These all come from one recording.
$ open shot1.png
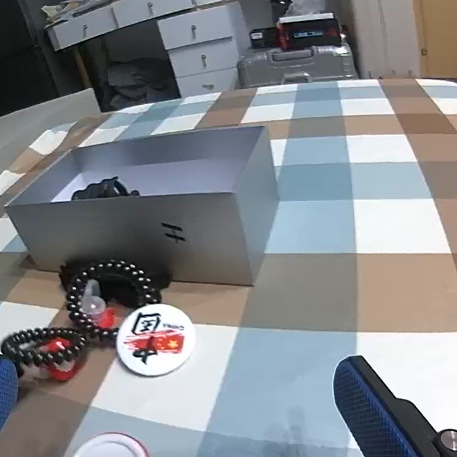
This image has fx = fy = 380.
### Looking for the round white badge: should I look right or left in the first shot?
Left.

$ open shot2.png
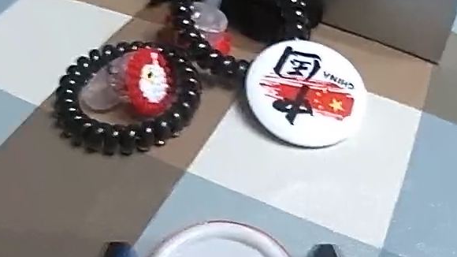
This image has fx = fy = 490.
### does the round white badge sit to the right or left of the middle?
Right.

